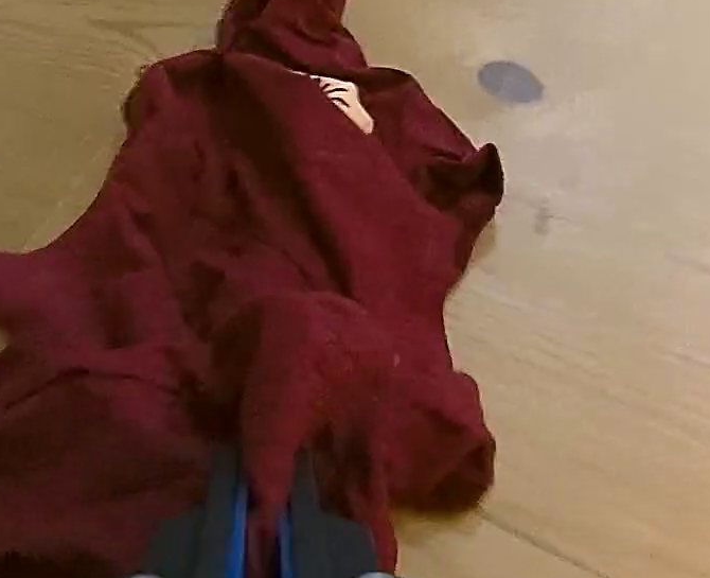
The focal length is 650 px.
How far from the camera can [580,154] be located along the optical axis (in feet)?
0.81

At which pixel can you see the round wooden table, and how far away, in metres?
[682, 329], 0.204 metres

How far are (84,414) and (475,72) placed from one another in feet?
0.69

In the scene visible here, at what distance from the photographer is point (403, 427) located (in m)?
0.19

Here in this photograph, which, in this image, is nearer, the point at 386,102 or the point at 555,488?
the point at 555,488

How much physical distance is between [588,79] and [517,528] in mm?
190

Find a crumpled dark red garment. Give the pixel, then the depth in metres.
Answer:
(247, 265), 0.211 metres

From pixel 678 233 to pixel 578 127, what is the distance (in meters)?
0.06

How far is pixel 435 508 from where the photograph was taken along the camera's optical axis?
185mm

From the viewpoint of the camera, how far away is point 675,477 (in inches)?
7.06

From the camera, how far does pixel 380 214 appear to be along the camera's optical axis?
0.739 feet

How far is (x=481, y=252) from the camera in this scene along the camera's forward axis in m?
0.23

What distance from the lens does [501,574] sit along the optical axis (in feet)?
0.56

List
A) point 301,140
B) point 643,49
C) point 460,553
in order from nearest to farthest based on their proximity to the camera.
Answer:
1. point 460,553
2. point 301,140
3. point 643,49

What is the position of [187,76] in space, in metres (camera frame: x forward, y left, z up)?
(0.265, 0.070, 0.091)

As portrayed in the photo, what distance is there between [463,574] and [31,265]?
0.18m

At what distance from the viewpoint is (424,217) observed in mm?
229

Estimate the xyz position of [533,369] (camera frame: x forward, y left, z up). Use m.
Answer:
(0.203, -0.057, -0.025)

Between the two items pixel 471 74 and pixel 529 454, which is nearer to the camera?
pixel 529 454
